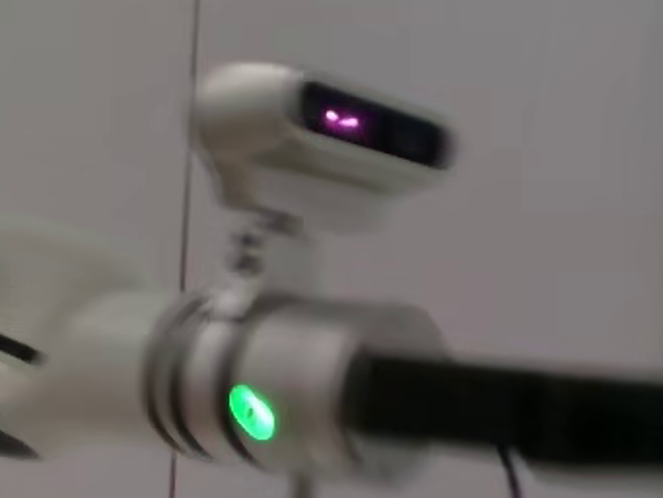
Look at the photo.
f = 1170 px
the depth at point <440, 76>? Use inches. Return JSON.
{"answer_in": 30.4}
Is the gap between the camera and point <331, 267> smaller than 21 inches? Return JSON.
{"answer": false}
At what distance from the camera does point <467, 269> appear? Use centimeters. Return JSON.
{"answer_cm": 78.5}
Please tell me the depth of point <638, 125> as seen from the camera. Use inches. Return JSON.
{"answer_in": 31.8}
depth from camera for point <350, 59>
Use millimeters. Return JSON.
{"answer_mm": 757}
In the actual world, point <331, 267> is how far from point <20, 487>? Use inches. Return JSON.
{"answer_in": 9.1}
